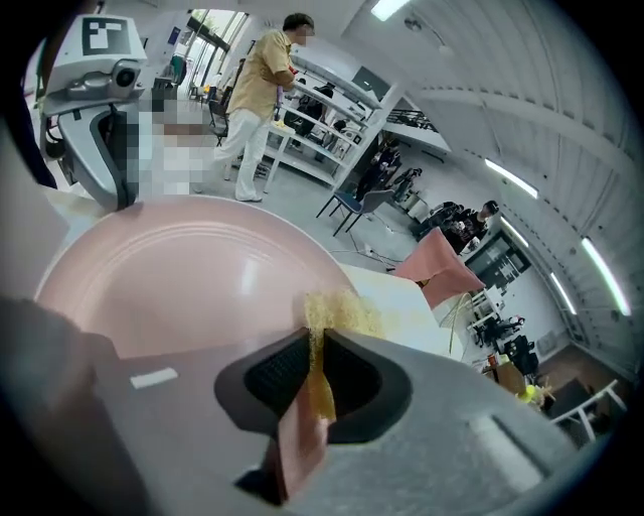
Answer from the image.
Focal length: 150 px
I want to know how far the spot at (273, 285) is from the camera.
[a] 134 millimetres
[b] 267 millimetres
a
Please tell me the depth of the spot at (234, 246) as seen from the camera.
[a] 135 millimetres
[b] 47 millimetres
[c] 79 millimetres
a
distance camera the spot at (259, 238)
[a] 141 millimetres
[b] 203 millimetres
a
Distance of the spot at (339, 271) from the lens?
[a] 145 millimetres
[b] 581 millimetres
[c] 73 millimetres
[d] 290 millimetres
a
